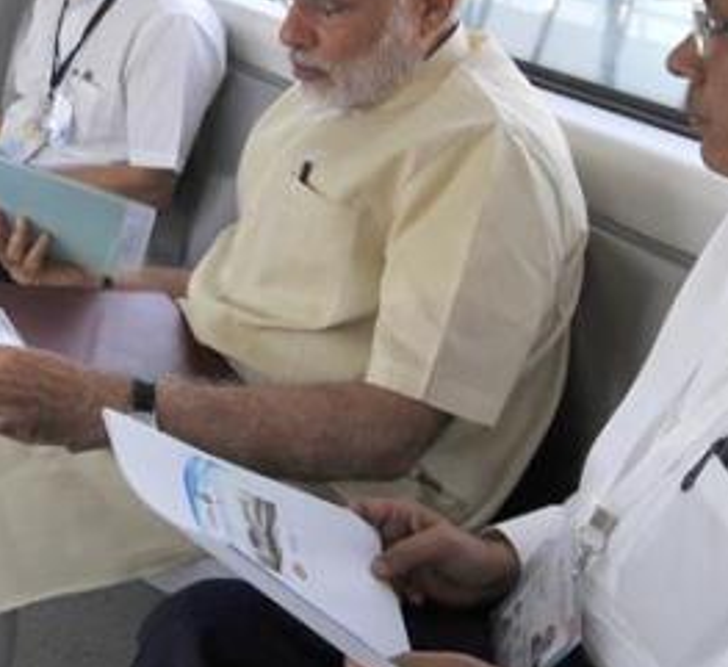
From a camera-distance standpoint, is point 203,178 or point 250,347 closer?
point 250,347

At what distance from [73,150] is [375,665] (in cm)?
194

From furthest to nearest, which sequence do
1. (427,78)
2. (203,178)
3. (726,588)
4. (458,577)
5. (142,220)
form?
(203,178), (142,220), (427,78), (458,577), (726,588)

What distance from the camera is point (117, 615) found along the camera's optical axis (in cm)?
270

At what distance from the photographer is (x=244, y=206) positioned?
7.33ft

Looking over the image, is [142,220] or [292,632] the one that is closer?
[292,632]

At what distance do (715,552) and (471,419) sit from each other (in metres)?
0.51

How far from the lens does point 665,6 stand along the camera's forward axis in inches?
94.5

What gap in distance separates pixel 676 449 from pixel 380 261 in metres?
0.62

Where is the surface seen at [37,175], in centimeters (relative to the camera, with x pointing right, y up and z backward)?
(-54, 26, -239)

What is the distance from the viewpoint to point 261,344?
2.07 metres

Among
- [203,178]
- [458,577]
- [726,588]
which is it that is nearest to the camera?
[726,588]

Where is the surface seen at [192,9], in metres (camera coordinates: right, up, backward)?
(-0.35, 0.66, -2.95)

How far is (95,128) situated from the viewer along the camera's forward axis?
3012 millimetres

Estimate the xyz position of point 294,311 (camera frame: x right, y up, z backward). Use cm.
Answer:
(-10, 3, -202)

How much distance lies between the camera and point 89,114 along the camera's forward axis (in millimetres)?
3002

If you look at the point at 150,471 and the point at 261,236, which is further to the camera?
the point at 261,236

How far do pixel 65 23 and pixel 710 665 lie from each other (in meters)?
2.17

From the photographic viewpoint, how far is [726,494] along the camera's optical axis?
1351 millimetres

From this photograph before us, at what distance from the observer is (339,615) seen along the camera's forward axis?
4.34ft

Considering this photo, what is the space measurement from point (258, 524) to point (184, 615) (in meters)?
0.17

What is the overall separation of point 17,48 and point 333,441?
2117 mm

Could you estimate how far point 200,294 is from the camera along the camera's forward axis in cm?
221
